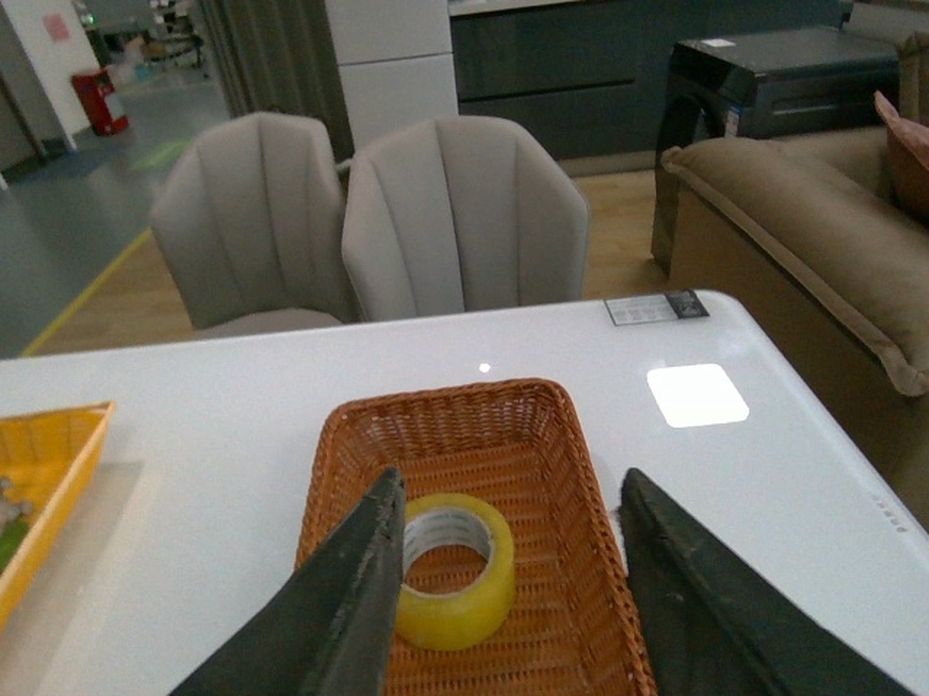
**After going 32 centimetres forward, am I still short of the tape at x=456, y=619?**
no

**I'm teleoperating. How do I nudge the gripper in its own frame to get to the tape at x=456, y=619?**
0.6 inches to the left, then 11.5 inches down, then 7.1 inches forward

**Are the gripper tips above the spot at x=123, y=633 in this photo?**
yes

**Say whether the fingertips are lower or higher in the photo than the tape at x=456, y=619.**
higher

